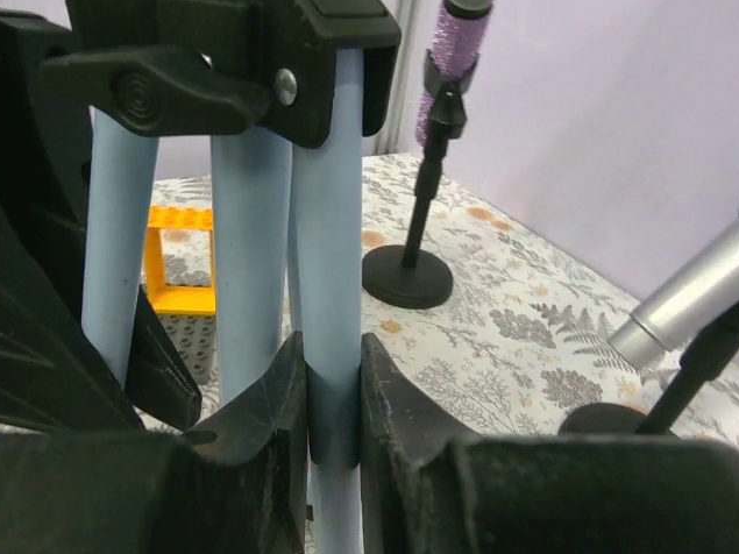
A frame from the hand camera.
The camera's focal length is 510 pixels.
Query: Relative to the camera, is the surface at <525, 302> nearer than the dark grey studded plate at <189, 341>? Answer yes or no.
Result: no
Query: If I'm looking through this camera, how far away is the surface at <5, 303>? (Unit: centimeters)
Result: Roughly 11.8 centimeters from the viewpoint.
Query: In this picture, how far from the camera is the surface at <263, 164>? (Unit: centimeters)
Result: The camera is 10.9 centimeters from the surface at <263, 164>.
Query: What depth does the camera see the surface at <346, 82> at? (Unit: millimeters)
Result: 91 millimeters from the camera.
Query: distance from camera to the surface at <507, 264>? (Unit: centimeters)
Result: 65.8 centimeters from the camera.
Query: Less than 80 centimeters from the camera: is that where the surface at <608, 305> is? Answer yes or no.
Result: yes
